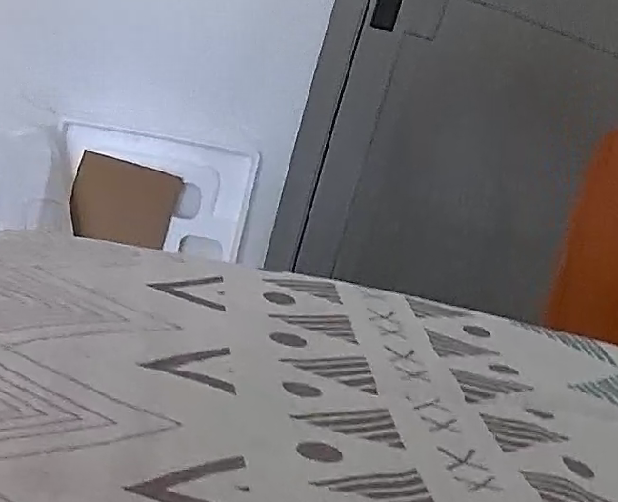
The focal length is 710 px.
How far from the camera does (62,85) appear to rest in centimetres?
152.3

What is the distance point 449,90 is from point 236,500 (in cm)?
148.4

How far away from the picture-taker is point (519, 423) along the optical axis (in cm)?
32.4

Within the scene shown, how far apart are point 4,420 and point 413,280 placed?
153.6cm

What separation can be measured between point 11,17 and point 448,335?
1424mm

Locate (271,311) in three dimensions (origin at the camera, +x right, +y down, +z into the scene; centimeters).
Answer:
(-2.0, 3.3, 38.1)

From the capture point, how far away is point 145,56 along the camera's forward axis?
1523 mm

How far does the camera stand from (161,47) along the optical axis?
59.78 inches

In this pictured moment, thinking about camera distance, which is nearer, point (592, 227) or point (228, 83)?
point (592, 227)

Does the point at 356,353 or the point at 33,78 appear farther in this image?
the point at 33,78

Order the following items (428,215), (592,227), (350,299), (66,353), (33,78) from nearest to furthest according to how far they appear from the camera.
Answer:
(66,353) → (350,299) → (592,227) → (33,78) → (428,215)

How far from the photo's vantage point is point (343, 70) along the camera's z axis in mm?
1565

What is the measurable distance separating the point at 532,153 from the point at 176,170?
837 millimetres

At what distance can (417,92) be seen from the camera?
1.590 m

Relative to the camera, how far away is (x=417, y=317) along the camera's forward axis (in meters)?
0.426

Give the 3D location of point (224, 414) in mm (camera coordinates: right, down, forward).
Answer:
(-34, 64, 276)

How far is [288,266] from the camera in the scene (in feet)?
5.582

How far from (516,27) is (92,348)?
1486mm

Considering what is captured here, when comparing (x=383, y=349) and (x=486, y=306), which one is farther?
(x=486, y=306)

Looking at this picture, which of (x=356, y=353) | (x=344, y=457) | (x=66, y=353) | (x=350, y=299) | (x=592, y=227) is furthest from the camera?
(x=592, y=227)

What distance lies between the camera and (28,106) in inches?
60.18

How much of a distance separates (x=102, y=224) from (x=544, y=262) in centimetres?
108.1

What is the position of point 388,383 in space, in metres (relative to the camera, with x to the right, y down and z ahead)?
(0.039, 0.064, 0.336)
